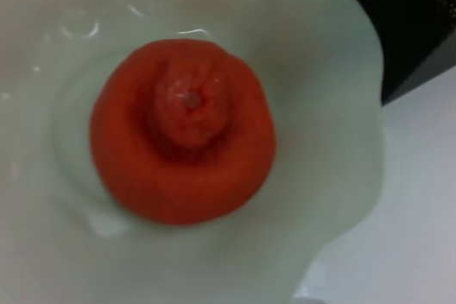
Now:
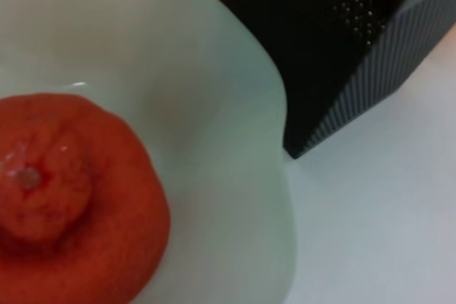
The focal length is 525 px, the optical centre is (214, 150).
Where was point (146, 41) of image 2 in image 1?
[264, 2]
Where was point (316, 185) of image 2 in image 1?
[390, 134]
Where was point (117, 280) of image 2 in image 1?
[242, 184]
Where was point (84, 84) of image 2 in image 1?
[202, 31]
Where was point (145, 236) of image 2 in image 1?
[263, 155]
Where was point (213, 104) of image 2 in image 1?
[318, 57]
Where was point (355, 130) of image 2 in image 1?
[427, 92]
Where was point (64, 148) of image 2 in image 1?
[216, 80]
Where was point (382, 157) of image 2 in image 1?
[448, 116]
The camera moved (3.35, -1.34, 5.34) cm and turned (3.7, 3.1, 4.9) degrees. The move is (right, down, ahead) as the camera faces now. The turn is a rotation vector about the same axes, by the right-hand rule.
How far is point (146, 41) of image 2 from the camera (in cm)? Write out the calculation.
Match in image 1: (264, 2)
Lens distortion: small
Without the rotation = (264, 2) rotated by (-3.7, -3.1, -4.9) degrees = (224, 36)
Parallax in x = 224 - 146 = 78 px
Pixels from centre = 224 - 214 = 10 px
Depth = (focal length * move right - pixels from centre * move ahead) / parallax = (525 * 3.35 - 10 * 5.34) / 78 = (1758.75 - 53.4) / 78 = 1705.35 / 78 = 21.9 cm
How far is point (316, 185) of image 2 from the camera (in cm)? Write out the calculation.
Match in image 1: (390, 134)
Lens distortion: small
Without the rotation = (390, 134) rotated by (-3.7, -3.1, -4.9) degrees = (358, 154)
Parallax in x = 358 - 316 = 42 px
Pixels from centre = 358 - 214 = 144 px
Depth = (focal length * move right - pixels from centre * move ahead) / parallax = (525 * 3.35 - 144 * 5.34) / 42 = (1758.75 - 768.96) / 42 = 989.79 / 42 = 23.6 cm
